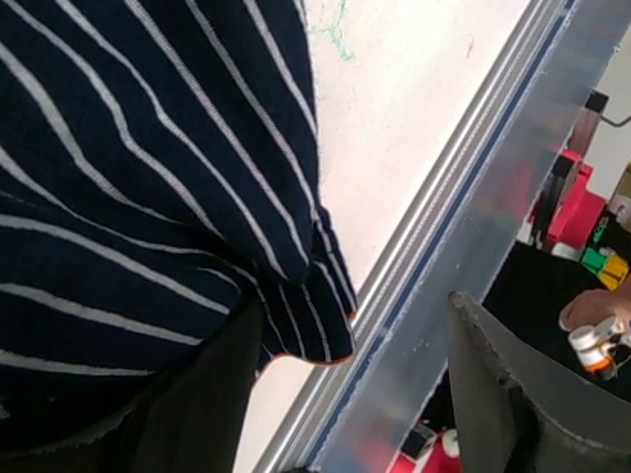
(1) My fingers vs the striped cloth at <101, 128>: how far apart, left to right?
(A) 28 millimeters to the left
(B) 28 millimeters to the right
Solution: (A) 28 millimeters to the left
